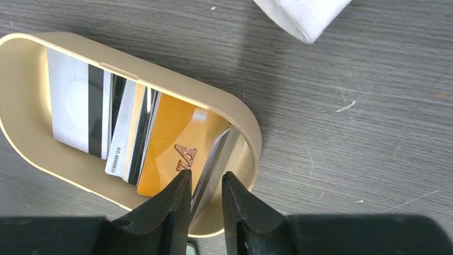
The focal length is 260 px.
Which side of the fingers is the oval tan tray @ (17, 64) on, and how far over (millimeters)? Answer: 133mm to the left
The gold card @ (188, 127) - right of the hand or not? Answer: Nope
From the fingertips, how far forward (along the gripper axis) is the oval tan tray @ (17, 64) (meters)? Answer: 0.076m
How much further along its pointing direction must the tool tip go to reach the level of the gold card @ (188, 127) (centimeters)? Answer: 3.2cm
